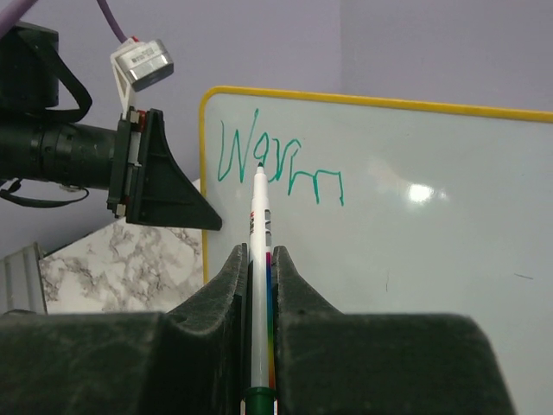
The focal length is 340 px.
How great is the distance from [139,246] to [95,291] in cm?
9.5

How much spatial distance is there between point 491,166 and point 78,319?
264mm

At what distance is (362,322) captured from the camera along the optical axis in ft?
0.11

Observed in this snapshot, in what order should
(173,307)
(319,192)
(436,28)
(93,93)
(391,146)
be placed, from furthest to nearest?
(436,28), (93,93), (173,307), (319,192), (391,146)

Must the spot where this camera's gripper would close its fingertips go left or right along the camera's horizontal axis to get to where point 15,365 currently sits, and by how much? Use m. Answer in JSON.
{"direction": "left", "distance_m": 0.019}

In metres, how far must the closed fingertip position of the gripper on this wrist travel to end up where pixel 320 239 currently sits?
0.15

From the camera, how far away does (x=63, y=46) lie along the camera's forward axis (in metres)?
0.49

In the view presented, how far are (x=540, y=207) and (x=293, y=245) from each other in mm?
187

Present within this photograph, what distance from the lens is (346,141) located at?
267 millimetres

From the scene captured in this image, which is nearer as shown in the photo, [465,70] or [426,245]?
[426,245]

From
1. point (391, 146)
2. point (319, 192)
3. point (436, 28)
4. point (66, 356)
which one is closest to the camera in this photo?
point (66, 356)

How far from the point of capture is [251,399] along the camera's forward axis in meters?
0.09

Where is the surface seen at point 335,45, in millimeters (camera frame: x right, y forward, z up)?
(128, 766, 374)

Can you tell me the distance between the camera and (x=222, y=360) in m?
0.07

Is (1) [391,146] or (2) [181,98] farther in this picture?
(2) [181,98]

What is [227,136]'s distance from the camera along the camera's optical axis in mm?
307

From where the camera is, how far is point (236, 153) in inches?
12.10

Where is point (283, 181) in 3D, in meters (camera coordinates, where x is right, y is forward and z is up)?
(0.004, 0.296, 0.024)

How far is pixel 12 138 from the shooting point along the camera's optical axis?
10.36 inches

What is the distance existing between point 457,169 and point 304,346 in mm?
248

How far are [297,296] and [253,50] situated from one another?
66.2 centimetres

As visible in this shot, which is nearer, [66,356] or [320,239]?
[66,356]

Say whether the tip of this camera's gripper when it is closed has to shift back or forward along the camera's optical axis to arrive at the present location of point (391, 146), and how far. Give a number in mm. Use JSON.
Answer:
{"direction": "forward", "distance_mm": 106}

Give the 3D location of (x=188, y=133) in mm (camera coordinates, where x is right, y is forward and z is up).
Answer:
(-178, 667, 151)

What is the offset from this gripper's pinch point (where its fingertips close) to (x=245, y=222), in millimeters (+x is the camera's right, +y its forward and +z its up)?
(-26, 170, 8)

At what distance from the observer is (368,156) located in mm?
264

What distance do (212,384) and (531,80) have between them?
62.9 cm
